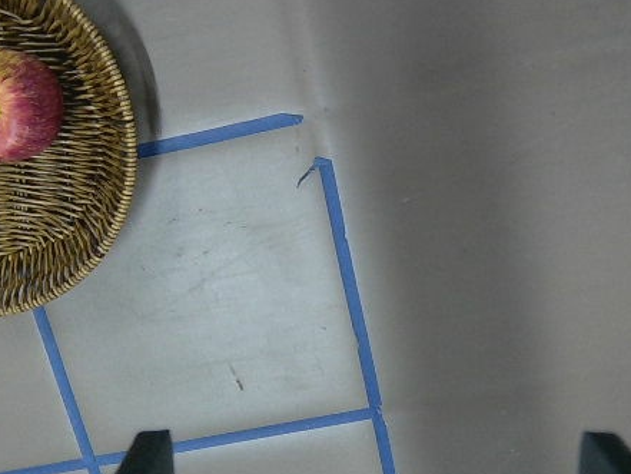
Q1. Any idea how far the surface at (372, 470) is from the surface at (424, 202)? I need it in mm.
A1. About 228 millimetres

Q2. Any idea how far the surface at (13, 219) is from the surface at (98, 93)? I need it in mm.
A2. About 117 millimetres

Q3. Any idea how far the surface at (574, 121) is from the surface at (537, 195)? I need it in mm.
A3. About 57 millimetres

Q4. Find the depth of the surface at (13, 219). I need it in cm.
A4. About 48.6 centimetres

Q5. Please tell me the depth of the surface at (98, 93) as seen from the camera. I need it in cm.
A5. About 45.2 centimetres

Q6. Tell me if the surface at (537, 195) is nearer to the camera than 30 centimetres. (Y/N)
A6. N

